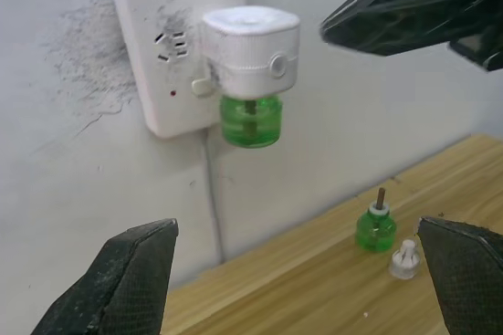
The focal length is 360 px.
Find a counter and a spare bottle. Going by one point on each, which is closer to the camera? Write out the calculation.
Counter: at (278, 331), depth ≈ 34.1 cm
Spare bottle: at (376, 228), depth ≈ 40.9 cm
Depths: 34.1 < 40.9
Closer to the camera: counter
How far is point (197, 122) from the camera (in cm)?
28.0
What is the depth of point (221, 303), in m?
0.37
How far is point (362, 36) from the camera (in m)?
0.15
